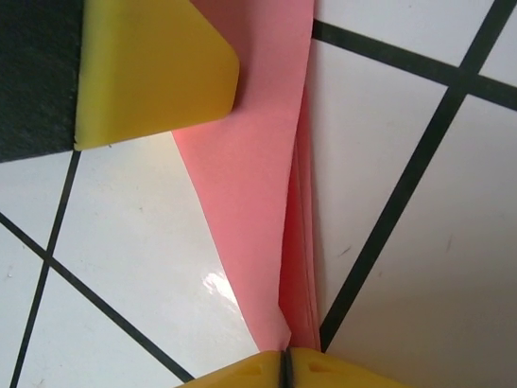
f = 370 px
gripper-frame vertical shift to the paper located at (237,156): 4.7 cm up
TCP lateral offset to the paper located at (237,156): 1.2 cm to the left
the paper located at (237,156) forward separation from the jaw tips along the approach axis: 2.5 cm
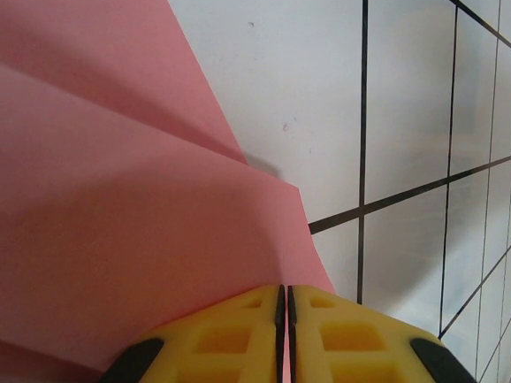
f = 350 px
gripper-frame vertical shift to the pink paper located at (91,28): 6.8 cm up
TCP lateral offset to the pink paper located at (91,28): 3.4 cm to the left
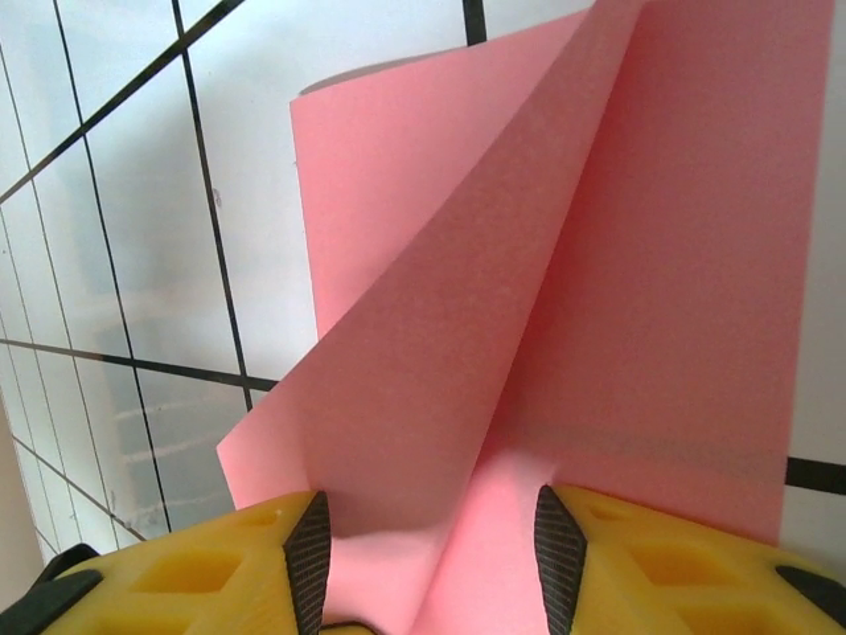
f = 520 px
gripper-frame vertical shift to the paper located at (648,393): 2.8 cm up
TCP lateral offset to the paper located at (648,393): 3.2 cm to the right
